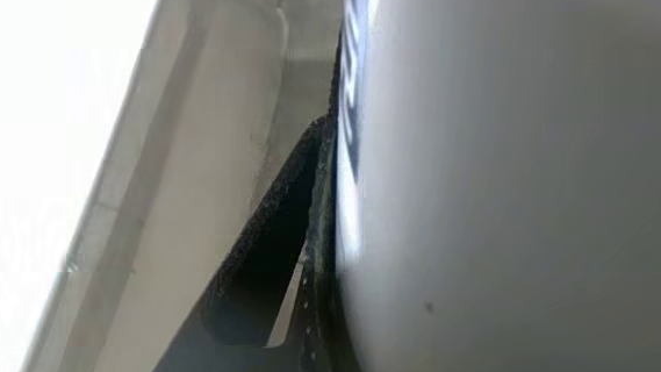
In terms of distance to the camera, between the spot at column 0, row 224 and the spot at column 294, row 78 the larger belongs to the spot at column 294, row 78.
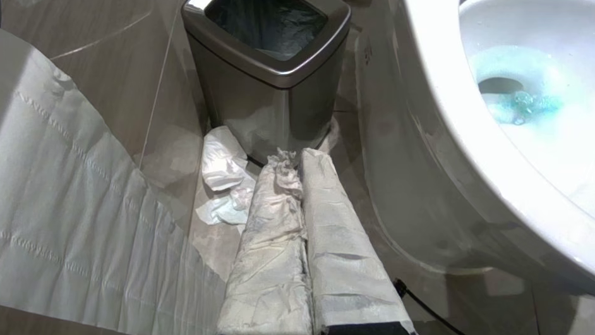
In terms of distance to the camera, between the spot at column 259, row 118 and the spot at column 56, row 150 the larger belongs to the spot at column 259, row 118.
